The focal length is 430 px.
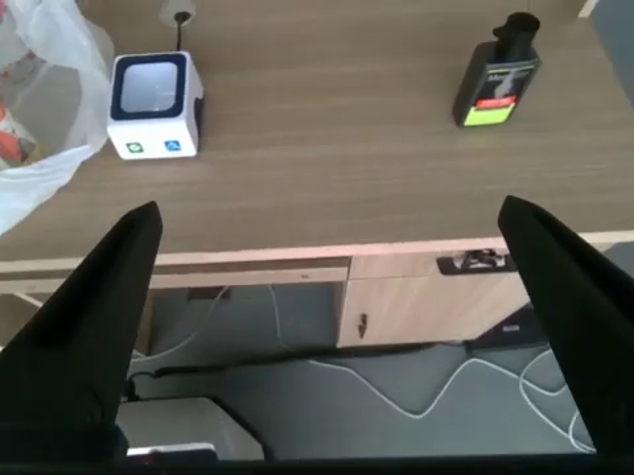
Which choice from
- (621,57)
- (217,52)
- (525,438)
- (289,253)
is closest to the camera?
(289,253)

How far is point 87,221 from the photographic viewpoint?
445 millimetres

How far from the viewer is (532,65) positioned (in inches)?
17.27

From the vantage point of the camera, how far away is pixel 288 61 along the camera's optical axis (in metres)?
0.549

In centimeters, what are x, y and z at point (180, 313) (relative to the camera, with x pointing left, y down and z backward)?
(35.7, 19.9, -111.5)

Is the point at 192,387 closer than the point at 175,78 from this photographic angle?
No

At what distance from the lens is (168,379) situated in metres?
1.051

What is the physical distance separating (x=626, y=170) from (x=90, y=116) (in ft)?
1.880

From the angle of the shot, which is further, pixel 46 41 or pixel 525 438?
pixel 525 438

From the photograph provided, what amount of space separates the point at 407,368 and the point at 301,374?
10.40 inches

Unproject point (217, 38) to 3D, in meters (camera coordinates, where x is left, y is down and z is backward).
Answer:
(0.134, -0.267, -0.573)

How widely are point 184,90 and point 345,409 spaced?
848 millimetres

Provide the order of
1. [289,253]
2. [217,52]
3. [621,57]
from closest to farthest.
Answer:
[289,253]
[217,52]
[621,57]

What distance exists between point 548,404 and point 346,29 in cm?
97.6

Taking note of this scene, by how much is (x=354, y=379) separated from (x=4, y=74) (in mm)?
928

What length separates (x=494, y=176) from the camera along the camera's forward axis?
1.514 feet

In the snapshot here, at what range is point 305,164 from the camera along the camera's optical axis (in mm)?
473

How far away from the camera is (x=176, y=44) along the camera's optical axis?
570 mm

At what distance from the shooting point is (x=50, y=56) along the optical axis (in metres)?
0.502

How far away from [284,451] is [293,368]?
191 mm

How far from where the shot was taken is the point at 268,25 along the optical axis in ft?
1.911

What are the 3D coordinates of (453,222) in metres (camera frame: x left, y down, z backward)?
(-0.136, -0.015, -0.438)

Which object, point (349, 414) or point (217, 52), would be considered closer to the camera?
point (217, 52)
